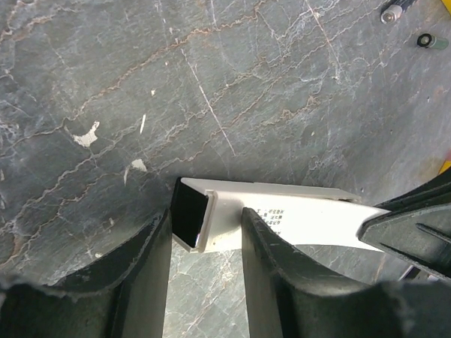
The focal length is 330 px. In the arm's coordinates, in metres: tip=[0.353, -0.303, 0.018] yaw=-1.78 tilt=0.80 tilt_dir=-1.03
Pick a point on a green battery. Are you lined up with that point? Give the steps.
Green battery: at (428, 41)
Going straight down, the gripper lands at: (205, 214)
Error right in the picture ≈ 0.233 m
Error up in the picture ≈ 0.077 m
Picture right, in the arm's axes = (cos(yaw), sin(yaw)) = (cos(-1.78), sin(-1.78)) = (-0.208, -0.978)
Picture up, in the arm's axes = (-sin(yaw), cos(yaw)) = (0.978, -0.208)
Move = error right * picture right + error up * picture up = 0.233 * (-0.208, -0.978) + 0.077 * (0.978, -0.208) = (0.027, -0.244) m
Goal = tip + move = (0.353, -0.303) + (0.027, -0.244) = (0.380, -0.547) m
Length of the move = sqrt(0.027^2 + (-0.244)^2) = 0.245 m
Lined up (within 0.02 m)? 0.245 >= 0.02, so no
